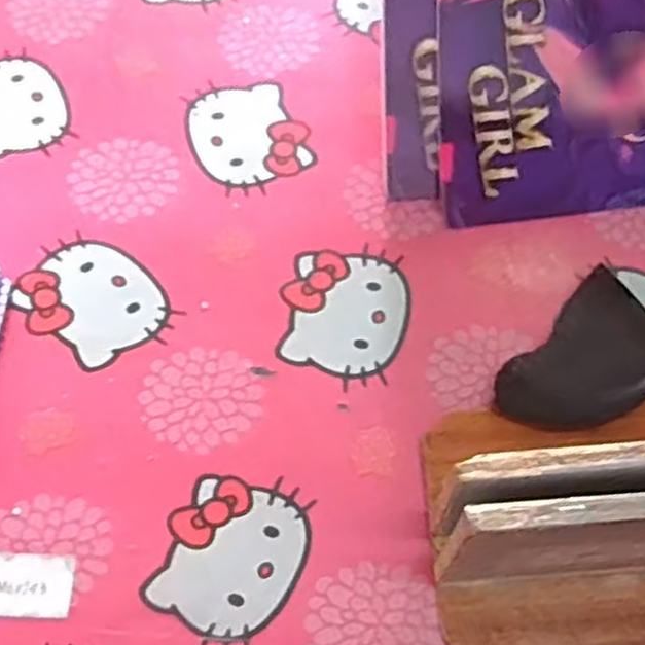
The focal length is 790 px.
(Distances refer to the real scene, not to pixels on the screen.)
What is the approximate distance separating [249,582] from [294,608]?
2.7 cm

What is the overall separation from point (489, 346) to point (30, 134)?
1.052 ft

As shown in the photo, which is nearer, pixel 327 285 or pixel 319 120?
pixel 327 285

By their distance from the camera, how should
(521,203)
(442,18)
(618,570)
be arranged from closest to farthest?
(618,570), (442,18), (521,203)

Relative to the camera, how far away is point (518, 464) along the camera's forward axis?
0.300 meters

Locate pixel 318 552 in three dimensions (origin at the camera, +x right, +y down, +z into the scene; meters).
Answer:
(-0.002, 0.119, 0.401)

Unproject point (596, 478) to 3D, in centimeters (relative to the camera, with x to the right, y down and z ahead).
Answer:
(10.7, 6.1, 30.0)

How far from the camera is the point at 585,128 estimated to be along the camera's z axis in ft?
1.552

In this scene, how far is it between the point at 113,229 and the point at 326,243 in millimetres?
130

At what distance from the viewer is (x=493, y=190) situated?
489mm

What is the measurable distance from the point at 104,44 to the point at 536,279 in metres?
0.331

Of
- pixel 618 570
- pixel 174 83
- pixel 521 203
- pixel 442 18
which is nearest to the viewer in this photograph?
pixel 618 570

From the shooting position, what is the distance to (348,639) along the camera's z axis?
0.381 m

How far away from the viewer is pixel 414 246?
0.486m

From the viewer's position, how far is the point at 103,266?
0.486 meters

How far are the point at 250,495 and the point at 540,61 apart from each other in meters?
0.287

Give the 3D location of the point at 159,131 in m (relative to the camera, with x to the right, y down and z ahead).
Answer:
(-0.103, -0.121, 0.533)

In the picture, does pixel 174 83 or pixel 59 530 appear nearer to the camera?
pixel 59 530

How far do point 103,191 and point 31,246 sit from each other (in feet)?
0.181

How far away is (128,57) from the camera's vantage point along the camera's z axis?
0.562 m

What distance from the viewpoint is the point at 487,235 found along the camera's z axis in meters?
0.492

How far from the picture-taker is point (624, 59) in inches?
17.89

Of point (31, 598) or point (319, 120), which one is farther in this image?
point (319, 120)
